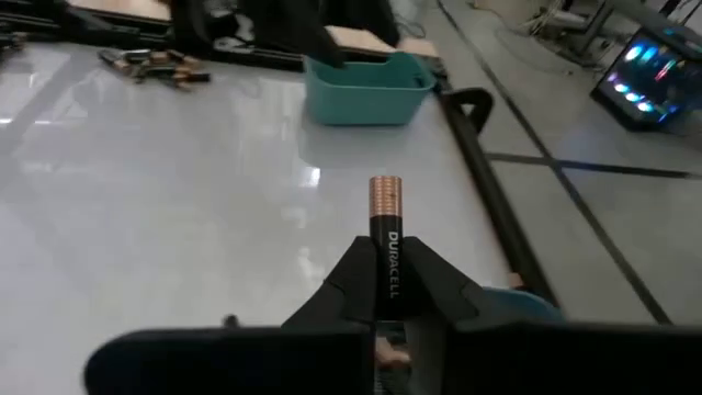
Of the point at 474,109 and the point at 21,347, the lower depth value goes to the point at 21,347.
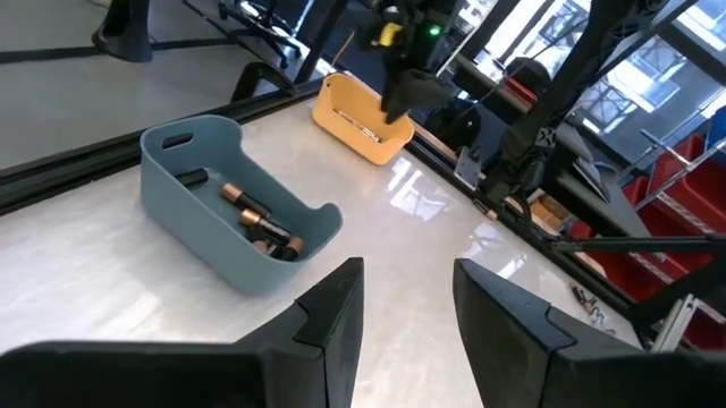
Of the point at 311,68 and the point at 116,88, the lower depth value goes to the point at 116,88.
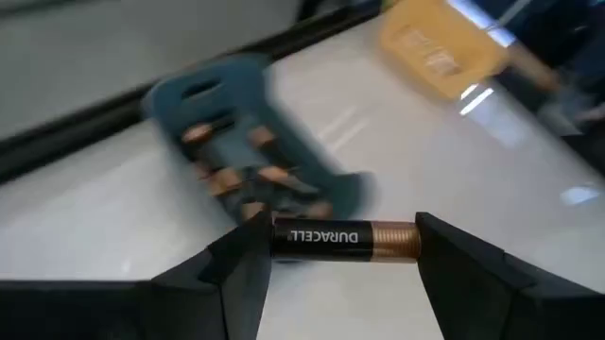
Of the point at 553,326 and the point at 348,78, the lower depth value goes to the point at 553,326.
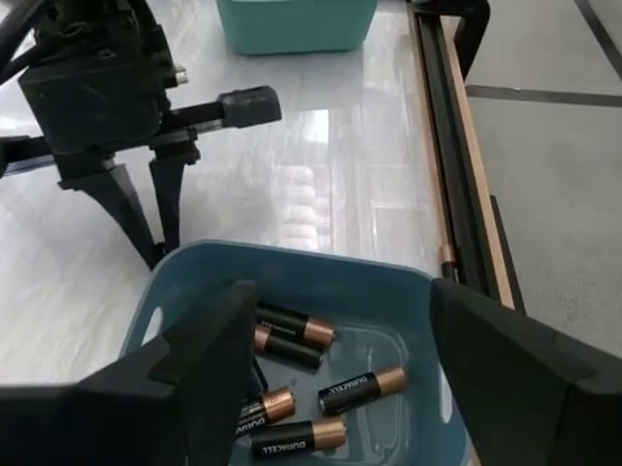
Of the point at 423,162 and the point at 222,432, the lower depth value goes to the point at 222,432.
